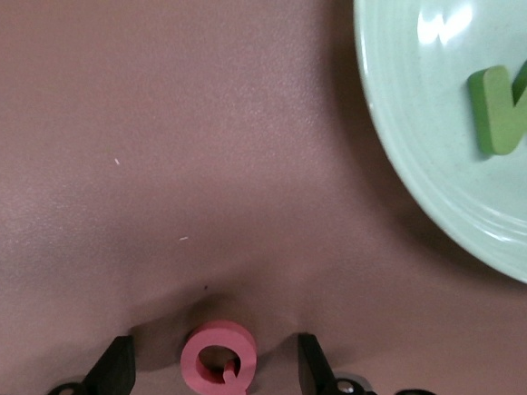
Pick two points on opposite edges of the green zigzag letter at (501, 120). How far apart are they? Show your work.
Physical span ≈ 3.1 cm
Opposite edges: (496, 66), (505, 153)
Span in the image = √((505 - 496)² + (153 - 66)²) = 87 px
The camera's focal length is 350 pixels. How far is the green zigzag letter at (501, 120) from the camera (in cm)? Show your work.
Distance from the camera = focal length · physical span / span in the image = 350 · 3.1 / 87 = 12.5 cm
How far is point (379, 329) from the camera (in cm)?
15.0
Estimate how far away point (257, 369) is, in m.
0.155
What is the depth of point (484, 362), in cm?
15.1
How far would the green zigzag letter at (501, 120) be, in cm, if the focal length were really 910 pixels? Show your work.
Distance from the camera = focal length · physical span / span in the image = 910 · 3.1 / 87 = 32.4 cm
